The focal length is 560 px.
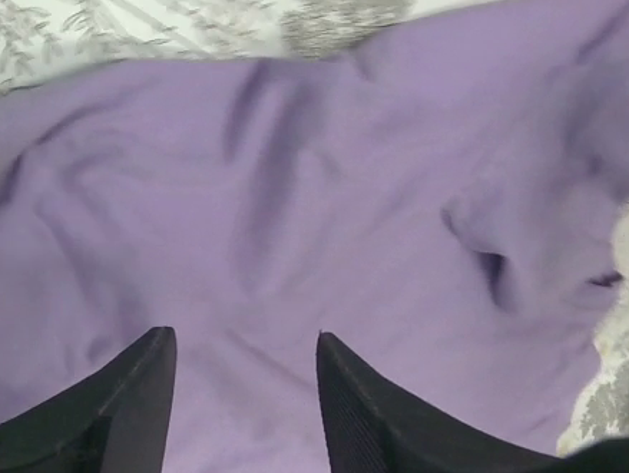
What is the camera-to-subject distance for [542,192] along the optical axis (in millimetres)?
401

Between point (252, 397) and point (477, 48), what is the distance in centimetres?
22.2

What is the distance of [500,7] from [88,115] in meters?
0.24

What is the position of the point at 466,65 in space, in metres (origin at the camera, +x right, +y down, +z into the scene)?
(0.081, -0.092, 0.320)

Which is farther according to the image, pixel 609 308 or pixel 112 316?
pixel 609 308

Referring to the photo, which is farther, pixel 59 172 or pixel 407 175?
pixel 407 175

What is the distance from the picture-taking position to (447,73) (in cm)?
31.2

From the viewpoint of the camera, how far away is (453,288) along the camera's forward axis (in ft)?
1.20

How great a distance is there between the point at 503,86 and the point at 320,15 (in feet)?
0.46

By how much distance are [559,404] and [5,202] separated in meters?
0.47

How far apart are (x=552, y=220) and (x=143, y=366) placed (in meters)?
0.37

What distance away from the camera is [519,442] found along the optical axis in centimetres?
47.1

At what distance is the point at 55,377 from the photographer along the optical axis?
210 mm

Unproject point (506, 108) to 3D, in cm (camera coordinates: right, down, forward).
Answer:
(11.2, -7.5, 35.2)

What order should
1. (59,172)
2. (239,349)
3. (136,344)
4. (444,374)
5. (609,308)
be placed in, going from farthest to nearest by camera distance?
(609,308) > (444,374) > (239,349) > (59,172) > (136,344)

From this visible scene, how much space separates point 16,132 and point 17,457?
15.1cm

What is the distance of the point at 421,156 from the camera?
1.035 feet

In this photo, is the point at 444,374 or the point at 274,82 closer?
the point at 274,82

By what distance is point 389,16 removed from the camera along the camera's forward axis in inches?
10.90

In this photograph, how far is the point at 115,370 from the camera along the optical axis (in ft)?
0.34

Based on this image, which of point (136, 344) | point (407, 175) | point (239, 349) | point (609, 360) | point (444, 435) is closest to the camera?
point (444, 435)

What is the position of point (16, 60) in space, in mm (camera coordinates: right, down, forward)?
(-98, -58, 178)

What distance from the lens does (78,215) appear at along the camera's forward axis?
7.97 inches
